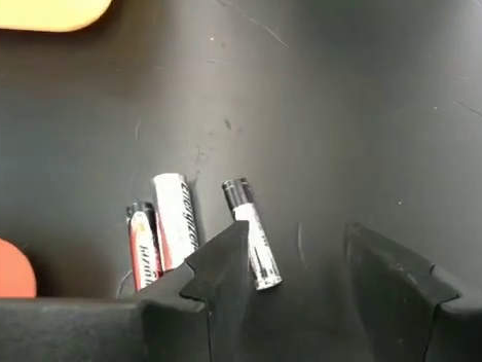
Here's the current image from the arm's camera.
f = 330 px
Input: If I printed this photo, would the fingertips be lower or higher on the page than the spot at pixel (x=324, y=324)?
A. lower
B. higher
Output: B. higher
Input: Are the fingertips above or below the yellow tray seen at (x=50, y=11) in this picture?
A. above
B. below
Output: B. below
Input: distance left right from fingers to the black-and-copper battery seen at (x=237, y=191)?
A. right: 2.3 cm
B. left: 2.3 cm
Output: B. left: 2.3 cm
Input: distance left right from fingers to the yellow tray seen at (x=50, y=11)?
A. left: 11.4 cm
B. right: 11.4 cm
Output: A. left: 11.4 cm
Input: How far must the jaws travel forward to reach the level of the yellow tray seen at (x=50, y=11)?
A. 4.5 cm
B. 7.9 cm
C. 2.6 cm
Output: B. 7.9 cm
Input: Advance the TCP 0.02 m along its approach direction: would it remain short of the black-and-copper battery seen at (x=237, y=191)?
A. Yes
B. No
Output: A. Yes
